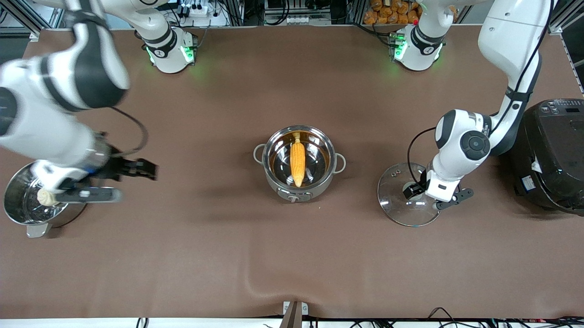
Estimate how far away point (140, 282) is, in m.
0.997
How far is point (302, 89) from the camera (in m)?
1.228
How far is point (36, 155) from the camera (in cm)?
45.3
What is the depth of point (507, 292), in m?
0.957
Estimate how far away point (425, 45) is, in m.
1.139
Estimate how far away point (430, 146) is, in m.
1.147
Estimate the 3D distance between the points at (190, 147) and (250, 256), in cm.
47.4
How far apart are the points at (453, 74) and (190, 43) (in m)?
1.122
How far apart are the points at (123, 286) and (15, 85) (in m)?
0.784
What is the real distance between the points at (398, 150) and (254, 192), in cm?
55.9
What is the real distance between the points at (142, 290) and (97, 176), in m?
0.561
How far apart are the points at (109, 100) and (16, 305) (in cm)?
95.1
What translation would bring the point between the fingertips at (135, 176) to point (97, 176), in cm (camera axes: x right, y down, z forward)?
0.0, -0.8, -14.6
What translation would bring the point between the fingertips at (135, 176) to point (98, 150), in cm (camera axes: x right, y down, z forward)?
3.5, -5.6, -19.6
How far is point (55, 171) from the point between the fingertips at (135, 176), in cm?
21.8
